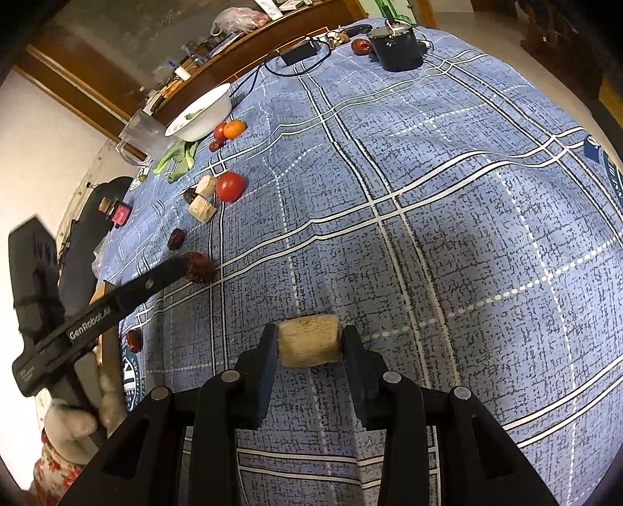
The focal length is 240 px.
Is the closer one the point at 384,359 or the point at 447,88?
the point at 384,359

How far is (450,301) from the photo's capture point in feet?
0.364

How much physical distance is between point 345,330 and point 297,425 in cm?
7.2

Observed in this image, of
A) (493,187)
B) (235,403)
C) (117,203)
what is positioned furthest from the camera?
(117,203)

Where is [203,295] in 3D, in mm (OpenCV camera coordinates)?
(-99, 25, 211)

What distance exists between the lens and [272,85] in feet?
1.088

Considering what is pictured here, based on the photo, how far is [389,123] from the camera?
17.4cm

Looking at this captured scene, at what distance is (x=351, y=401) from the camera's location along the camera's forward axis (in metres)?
0.117

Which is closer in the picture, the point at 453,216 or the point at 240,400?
the point at 240,400

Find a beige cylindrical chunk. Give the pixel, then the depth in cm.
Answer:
(310,341), 11.4 cm

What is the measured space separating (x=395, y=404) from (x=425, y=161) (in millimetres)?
141

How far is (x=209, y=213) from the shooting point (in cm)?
24.1

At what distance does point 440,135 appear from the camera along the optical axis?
147 mm

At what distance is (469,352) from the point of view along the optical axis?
3.79 inches

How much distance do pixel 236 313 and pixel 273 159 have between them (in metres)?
0.158

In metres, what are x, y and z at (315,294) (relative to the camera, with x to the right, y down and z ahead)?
(0.005, 0.016, 0.153)

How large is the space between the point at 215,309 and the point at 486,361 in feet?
0.660

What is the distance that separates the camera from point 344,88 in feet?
0.747
